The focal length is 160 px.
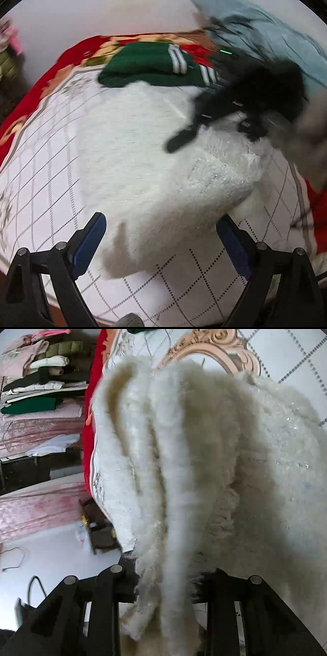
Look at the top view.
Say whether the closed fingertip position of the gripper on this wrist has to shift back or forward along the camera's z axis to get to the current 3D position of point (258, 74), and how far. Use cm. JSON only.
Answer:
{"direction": "back", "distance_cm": 5.1}

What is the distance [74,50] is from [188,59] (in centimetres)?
89.1

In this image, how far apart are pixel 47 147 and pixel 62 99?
0.235 m

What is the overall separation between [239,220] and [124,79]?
0.468 m

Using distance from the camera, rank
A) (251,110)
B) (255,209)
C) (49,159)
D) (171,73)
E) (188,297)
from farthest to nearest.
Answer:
(171,73) > (49,159) > (255,209) > (188,297) > (251,110)

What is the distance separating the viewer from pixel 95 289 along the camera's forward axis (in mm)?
164

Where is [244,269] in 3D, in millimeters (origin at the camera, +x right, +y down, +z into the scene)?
(45, 58, 62)

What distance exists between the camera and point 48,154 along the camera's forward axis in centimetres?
29.8

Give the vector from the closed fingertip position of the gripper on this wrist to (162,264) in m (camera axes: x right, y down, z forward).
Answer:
(0.004, 0.102, 0.056)

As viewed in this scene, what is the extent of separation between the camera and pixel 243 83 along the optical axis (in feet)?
0.275

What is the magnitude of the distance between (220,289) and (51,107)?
0.678 metres

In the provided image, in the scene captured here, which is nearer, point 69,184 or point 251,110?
point 251,110

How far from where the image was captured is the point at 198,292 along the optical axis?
0.162m

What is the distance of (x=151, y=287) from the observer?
0.168 meters

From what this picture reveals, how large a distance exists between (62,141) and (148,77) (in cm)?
29.8

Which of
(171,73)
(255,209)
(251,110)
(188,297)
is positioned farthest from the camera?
(171,73)

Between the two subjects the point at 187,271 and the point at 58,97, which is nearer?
the point at 187,271

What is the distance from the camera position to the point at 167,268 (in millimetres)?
183

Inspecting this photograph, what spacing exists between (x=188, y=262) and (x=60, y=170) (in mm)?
298

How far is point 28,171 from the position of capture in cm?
27.5

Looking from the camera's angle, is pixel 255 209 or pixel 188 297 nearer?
pixel 188 297

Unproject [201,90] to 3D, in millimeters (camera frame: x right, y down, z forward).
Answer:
(112, -213, 403)

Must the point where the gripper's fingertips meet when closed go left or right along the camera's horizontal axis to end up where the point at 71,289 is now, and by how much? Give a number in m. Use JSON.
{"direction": "left", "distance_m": 0.033}

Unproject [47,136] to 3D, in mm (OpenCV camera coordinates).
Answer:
(-323, -82, 339)

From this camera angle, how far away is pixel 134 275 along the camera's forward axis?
0.173 m

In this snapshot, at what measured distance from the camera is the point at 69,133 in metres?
0.328

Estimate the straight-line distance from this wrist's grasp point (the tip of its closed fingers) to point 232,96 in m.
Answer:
0.108
